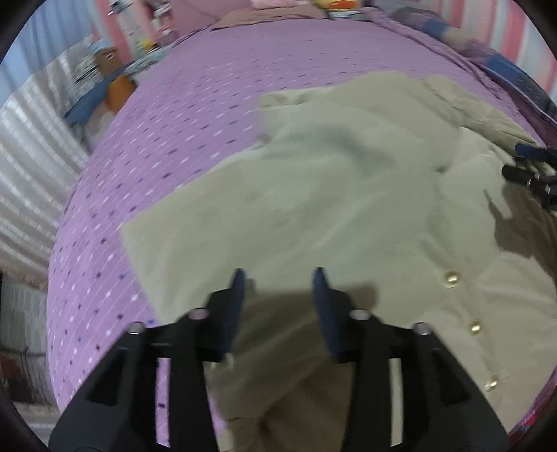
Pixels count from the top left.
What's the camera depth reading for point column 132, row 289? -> 9.5 inches
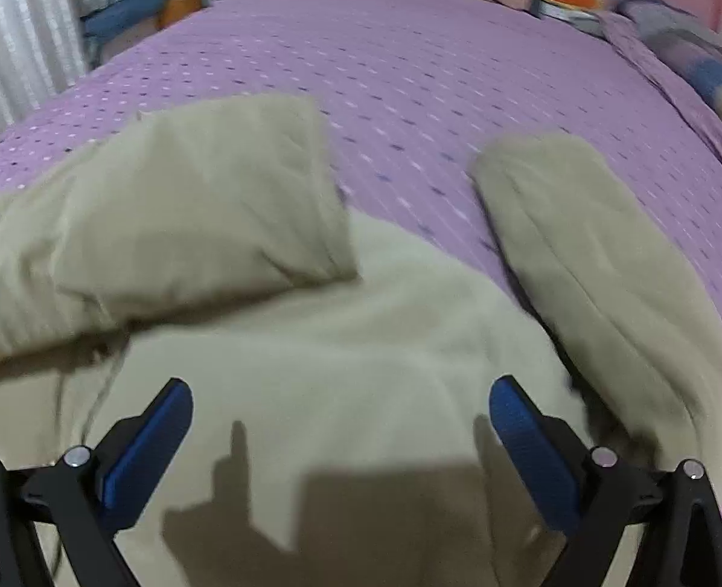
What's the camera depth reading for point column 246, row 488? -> 5.4 inches
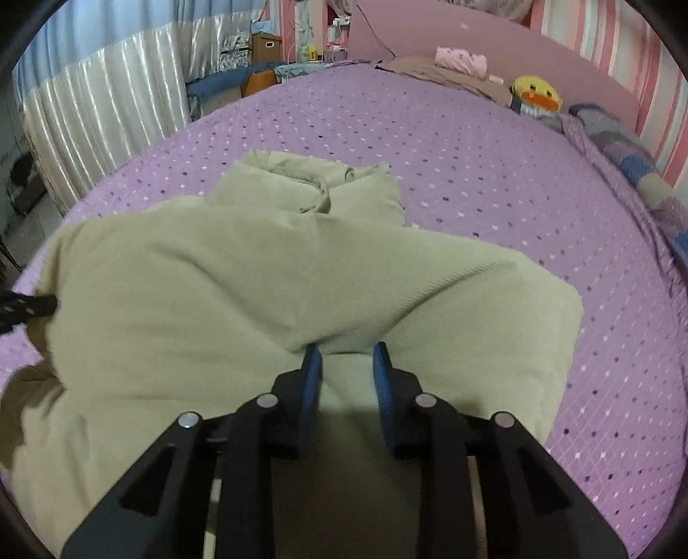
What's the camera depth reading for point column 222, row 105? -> 51.9 inches
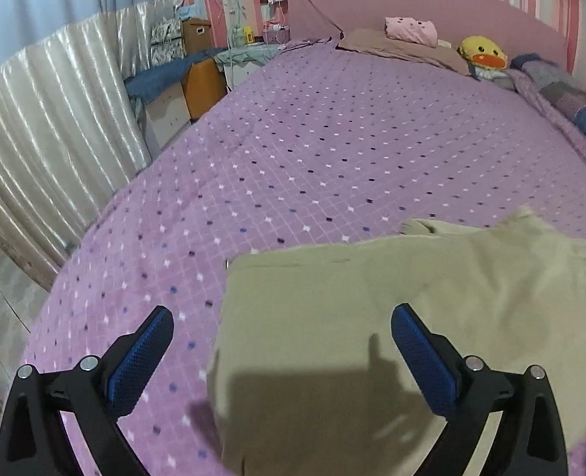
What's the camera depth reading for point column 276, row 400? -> 6.0 inches
